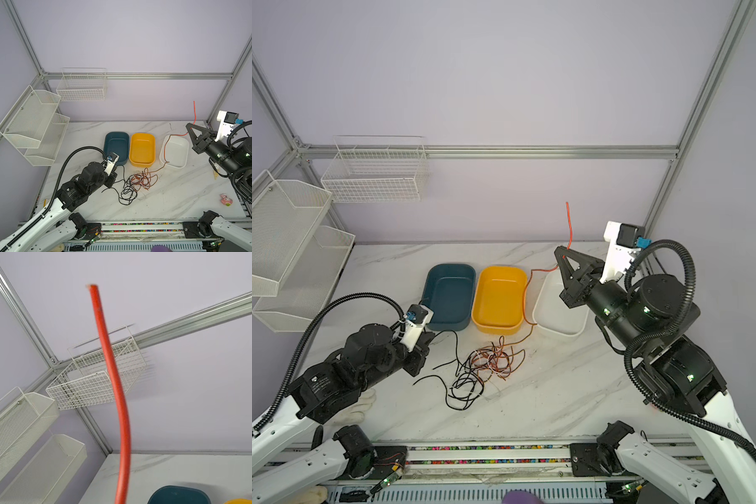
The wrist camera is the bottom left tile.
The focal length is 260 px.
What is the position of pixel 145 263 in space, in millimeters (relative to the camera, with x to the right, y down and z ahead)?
(44, -246, 604)

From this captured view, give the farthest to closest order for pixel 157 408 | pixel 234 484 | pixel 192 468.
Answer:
pixel 157 408 → pixel 192 468 → pixel 234 484

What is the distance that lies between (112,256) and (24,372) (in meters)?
0.474

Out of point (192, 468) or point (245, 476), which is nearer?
point (245, 476)

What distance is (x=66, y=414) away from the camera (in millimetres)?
986

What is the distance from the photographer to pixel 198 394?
0.740 meters

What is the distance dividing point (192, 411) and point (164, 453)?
0.206m

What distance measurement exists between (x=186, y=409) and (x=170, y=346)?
0.200m

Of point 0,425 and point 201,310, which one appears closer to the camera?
point 201,310

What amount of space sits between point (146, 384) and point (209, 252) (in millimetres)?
389

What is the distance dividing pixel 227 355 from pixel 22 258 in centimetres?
63.6

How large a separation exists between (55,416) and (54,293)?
0.349 meters

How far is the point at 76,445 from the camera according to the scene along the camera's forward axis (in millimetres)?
845

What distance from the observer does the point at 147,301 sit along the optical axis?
653 millimetres

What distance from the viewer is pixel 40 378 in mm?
907

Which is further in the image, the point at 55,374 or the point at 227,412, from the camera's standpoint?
the point at 55,374

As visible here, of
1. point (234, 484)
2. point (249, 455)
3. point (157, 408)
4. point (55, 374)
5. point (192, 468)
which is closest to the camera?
point (234, 484)

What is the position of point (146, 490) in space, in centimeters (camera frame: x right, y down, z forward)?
(5.9, 32.3, 80.4)

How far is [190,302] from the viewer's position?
60.5cm

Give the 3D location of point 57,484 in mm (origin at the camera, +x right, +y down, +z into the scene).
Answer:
(-198, 285, 734)

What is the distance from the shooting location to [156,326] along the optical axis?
680mm

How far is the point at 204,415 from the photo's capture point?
2.518 ft

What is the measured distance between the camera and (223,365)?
0.654 m
